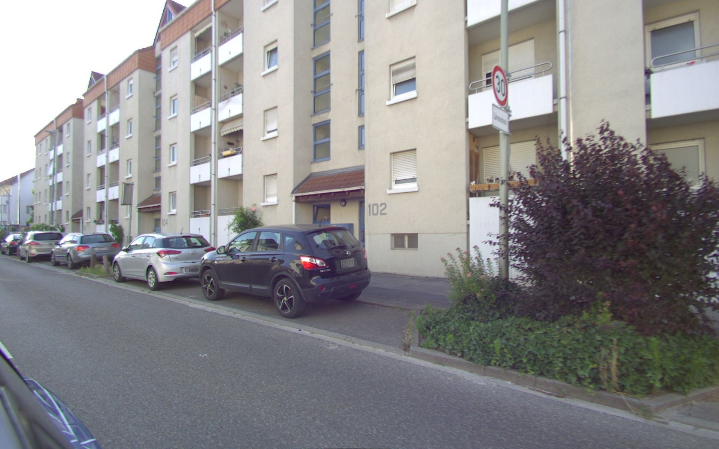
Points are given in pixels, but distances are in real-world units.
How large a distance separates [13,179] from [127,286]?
302 ft

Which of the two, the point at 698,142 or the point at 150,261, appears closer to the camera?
the point at 698,142

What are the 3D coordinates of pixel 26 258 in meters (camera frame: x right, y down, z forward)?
(-16.88, 1.77, 19.23)

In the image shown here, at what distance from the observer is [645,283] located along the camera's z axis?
12.5ft

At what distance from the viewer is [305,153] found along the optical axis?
1531 centimetres

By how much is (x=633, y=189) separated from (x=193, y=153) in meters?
20.7

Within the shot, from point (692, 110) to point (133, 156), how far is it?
93.2 feet

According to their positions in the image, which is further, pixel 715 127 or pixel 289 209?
pixel 289 209

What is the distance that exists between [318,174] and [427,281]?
7.08 metres

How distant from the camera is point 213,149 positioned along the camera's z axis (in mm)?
18583

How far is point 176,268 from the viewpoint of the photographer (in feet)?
31.4

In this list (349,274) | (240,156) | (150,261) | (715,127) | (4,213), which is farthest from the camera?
(4,213)

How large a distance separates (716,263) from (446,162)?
23.5ft

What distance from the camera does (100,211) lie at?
30.9 m

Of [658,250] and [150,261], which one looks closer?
[658,250]

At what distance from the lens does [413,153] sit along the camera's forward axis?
11.3m

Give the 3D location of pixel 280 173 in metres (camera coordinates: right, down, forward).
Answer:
(-2.99, -1.99, 15.24)

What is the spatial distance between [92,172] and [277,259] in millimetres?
32266

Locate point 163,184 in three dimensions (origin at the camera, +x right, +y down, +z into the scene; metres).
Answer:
(-11.40, -2.26, 22.36)

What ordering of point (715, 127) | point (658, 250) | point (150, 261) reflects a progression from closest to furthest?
point (658, 250), point (715, 127), point (150, 261)

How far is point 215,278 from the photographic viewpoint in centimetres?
797

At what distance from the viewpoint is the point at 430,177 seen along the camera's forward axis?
424 inches

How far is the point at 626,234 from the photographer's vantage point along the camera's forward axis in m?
4.03
